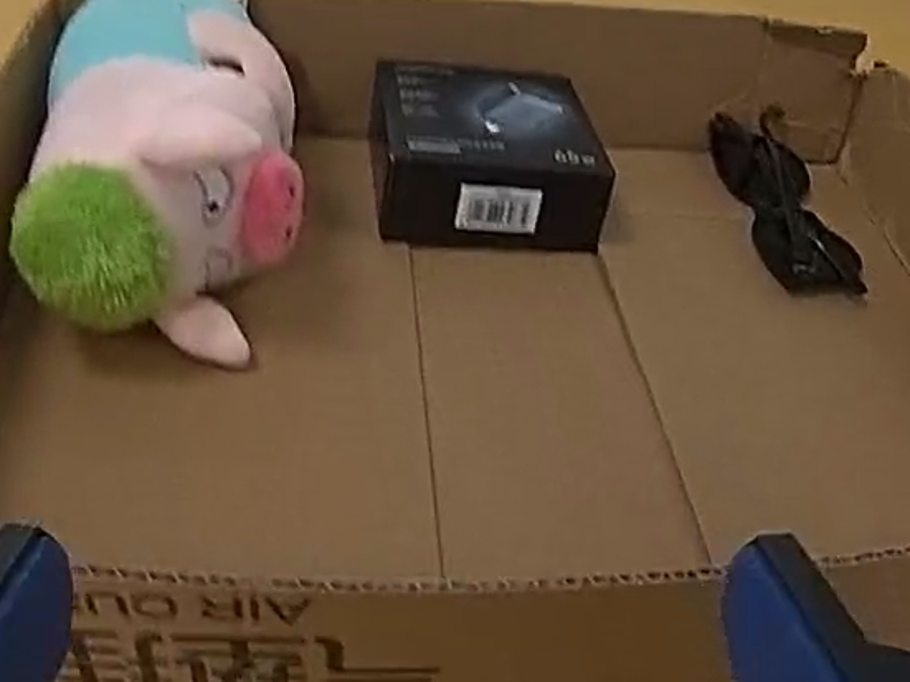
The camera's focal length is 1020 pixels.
[INFO] true width of the black product box seen at 474,156: 4.1 inches.
[INFO] the cardboard box seen at 474,491/the black product box seen at 474,156 closer to camera: The cardboard box.
[INFO] the pig plush seen at 162,185 ↔ the black product box seen at 474,156 distance: 5.7 inches.
